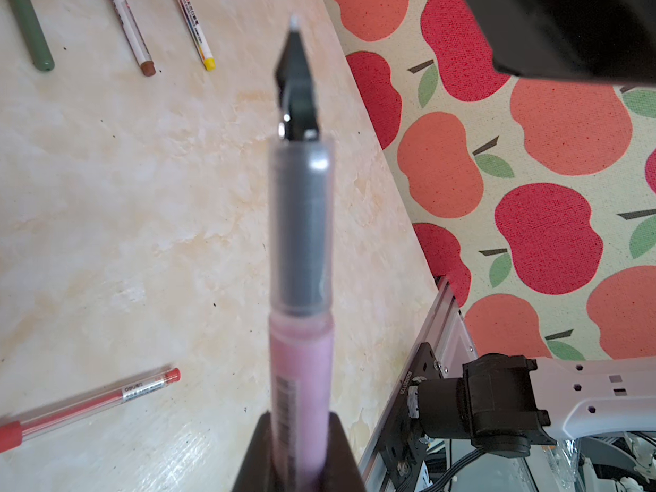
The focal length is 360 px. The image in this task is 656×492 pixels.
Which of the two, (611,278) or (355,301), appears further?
(611,278)

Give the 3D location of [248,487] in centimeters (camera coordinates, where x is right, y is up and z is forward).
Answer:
(-1.5, -4.3, 6.9)

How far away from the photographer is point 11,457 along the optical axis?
158 mm

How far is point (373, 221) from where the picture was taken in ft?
1.765

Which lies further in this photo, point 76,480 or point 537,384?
point 537,384

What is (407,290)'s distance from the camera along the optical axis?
57.2 cm

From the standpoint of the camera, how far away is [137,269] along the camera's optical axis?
228 mm

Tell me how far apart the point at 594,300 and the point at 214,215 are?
65.1 cm

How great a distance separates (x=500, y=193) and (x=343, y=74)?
0.334 metres

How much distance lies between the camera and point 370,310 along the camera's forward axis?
0.465m

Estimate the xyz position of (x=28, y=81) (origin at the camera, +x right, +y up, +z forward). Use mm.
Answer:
(-184, 95, 198)

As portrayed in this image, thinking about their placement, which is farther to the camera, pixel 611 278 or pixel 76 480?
pixel 611 278

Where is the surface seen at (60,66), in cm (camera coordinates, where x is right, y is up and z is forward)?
(-17.8, 11.2, 21.5)

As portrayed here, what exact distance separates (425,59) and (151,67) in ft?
1.687

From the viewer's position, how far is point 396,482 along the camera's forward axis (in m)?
0.400

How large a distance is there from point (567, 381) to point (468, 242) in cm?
35.5

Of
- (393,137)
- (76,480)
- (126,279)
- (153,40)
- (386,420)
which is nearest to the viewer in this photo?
(76,480)

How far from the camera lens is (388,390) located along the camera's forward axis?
1.468ft

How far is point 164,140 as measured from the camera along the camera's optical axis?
0.269m

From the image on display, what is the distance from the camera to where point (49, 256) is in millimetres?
188

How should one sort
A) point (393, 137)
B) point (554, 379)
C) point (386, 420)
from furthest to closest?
1. point (393, 137)
2. point (386, 420)
3. point (554, 379)

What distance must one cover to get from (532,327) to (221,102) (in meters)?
0.659

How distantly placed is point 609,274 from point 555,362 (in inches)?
13.09
